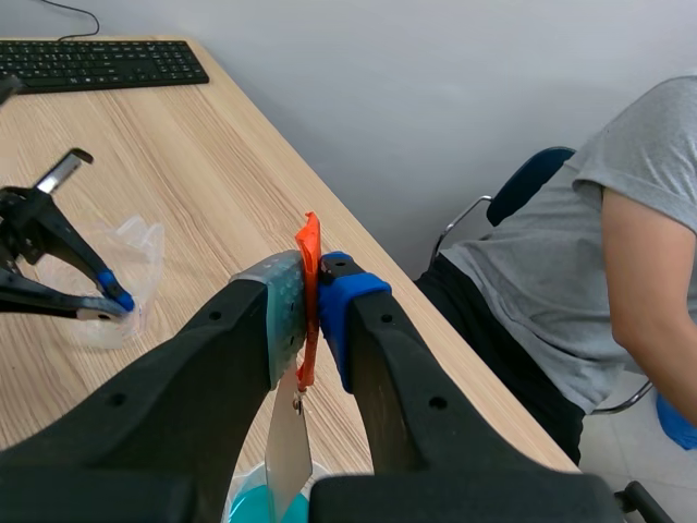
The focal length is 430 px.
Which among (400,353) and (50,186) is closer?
(400,353)

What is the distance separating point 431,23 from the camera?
2.538ft

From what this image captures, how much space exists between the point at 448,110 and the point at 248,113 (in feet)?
1.364

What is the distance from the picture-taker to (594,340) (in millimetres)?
731

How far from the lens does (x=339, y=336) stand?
10.8 centimetres

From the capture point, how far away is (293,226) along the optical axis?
0.598m

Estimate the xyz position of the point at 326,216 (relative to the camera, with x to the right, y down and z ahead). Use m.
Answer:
(-0.043, -0.063, 0.631)

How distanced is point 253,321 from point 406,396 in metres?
0.040

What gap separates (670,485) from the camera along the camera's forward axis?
1382 millimetres

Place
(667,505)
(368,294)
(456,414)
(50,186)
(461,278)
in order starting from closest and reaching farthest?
(456,414)
(368,294)
(50,186)
(461,278)
(667,505)

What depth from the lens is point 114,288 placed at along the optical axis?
0.274 m

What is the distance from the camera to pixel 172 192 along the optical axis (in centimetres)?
57.0

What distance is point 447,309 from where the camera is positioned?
31.72 inches

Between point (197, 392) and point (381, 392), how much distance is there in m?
0.033

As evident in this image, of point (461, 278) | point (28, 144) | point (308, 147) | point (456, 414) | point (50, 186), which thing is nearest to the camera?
point (456, 414)

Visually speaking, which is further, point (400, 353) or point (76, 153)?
point (76, 153)

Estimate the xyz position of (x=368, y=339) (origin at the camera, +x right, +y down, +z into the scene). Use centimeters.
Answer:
(0.3, 1.6, 8.6)

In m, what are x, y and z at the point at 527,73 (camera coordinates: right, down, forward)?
(0.335, -0.361, 0.822)

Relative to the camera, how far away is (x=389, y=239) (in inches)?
46.29

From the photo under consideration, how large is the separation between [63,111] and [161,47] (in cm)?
22.9

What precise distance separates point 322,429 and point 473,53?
724 millimetres

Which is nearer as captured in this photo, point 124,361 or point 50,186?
point 50,186

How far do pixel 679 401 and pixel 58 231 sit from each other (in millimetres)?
700
